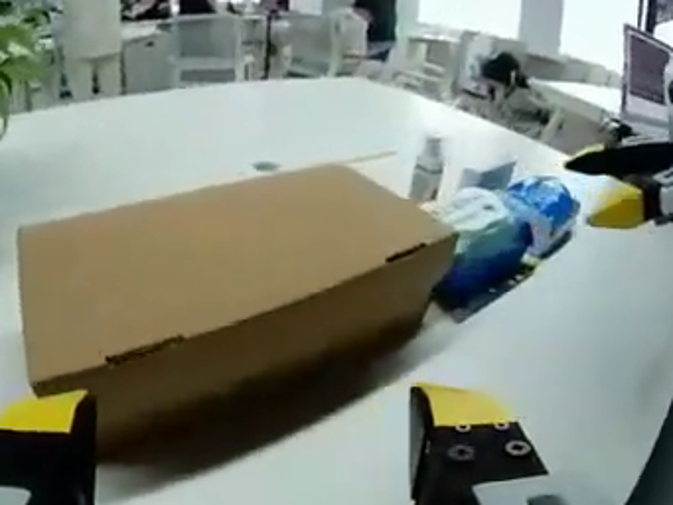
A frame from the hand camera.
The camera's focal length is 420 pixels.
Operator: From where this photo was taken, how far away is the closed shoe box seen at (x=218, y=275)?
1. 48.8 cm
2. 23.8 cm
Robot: 2
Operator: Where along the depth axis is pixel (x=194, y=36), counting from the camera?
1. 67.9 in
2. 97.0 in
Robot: 2
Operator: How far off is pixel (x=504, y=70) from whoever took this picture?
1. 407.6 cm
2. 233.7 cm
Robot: 1
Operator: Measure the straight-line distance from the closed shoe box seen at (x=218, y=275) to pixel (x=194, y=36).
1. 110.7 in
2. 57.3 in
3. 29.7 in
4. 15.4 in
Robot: 1
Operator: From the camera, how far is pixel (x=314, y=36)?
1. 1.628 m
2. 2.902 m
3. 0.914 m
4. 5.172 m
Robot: 2
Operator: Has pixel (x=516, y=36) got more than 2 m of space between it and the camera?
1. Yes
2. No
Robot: 1
